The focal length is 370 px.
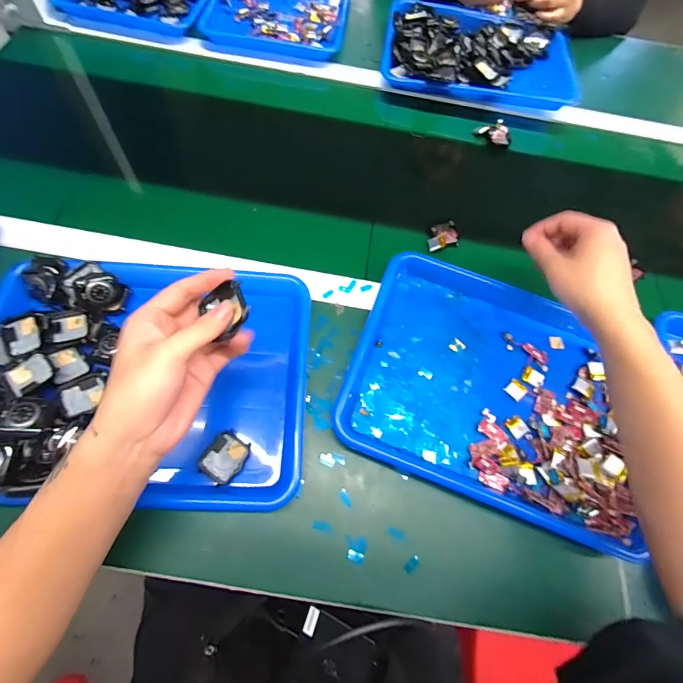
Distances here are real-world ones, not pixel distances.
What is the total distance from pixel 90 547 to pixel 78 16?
0.823 m

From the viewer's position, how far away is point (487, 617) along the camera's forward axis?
0.358 meters

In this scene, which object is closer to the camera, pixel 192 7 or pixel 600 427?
pixel 600 427

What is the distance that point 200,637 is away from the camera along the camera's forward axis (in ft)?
1.433

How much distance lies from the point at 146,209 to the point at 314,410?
809 mm

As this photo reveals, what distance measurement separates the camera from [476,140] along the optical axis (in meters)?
0.603

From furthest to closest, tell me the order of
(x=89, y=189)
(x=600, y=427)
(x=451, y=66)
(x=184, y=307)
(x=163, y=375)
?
(x=89, y=189) > (x=451, y=66) > (x=600, y=427) > (x=184, y=307) > (x=163, y=375)

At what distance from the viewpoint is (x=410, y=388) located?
0.415m

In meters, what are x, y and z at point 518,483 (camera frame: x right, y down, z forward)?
(0.180, 0.145, 0.389)

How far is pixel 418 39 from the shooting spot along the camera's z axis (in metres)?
0.599

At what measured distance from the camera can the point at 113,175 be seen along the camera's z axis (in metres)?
0.821

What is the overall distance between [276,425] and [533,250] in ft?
1.066

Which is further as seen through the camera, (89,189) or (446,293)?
(89,189)

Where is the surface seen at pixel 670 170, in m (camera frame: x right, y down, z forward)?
(0.549, -0.286, 0.621)

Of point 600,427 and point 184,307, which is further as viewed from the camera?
point 600,427

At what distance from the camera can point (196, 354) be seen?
28.7 centimetres

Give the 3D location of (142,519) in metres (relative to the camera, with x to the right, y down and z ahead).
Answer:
(-0.189, 0.167, 0.349)

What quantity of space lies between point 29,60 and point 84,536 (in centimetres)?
80.3

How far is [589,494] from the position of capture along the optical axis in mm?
380

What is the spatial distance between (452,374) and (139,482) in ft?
1.056

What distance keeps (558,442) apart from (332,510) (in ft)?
0.822

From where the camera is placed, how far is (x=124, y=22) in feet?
1.935

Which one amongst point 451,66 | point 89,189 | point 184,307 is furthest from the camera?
point 89,189
